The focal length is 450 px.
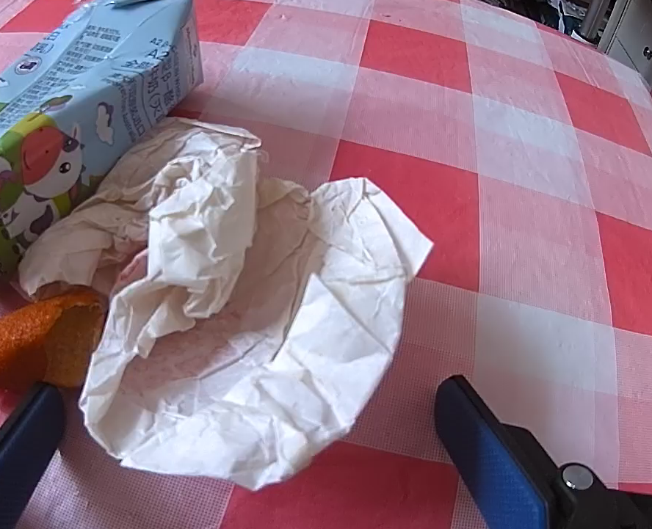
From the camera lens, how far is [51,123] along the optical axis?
0.099 m

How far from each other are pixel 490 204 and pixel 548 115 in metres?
0.083

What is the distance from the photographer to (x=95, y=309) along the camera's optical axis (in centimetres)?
9.9

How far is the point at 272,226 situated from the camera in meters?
0.104

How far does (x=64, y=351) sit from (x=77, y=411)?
0.060 ft

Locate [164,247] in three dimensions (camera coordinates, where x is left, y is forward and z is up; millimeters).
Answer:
(34, 91, 4)

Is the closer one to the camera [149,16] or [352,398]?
[352,398]

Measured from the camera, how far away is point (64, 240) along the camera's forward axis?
104mm

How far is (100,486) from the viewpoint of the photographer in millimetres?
91

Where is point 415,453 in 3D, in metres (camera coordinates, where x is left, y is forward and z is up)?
(-0.024, 0.108, -0.048)

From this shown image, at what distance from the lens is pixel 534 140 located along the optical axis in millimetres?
185

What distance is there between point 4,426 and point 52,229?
0.056 meters

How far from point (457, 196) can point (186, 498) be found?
13.1 centimetres

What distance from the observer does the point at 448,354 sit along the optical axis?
0.125 meters

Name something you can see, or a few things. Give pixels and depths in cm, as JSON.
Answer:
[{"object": "large crumpled white paper", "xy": [250, 312], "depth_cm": 9.6}, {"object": "red-and-white checked table", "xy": [529, 179], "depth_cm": 17.0}, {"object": "blue milk carton", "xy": [59, 135], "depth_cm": 10.1}]

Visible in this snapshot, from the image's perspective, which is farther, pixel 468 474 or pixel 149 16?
pixel 149 16

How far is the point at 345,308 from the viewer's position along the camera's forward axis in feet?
0.283
